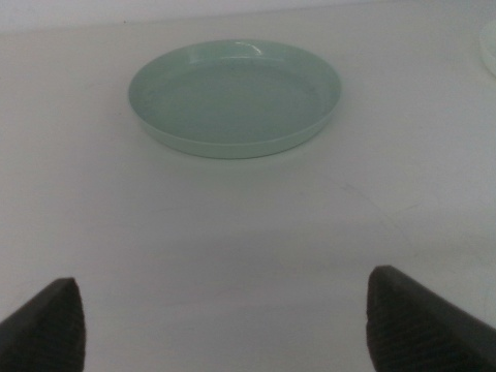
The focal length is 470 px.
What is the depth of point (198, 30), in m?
0.563
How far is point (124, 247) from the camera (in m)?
0.298
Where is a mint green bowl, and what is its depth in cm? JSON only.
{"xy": [236, 97], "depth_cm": 43.1}
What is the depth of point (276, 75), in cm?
45.8
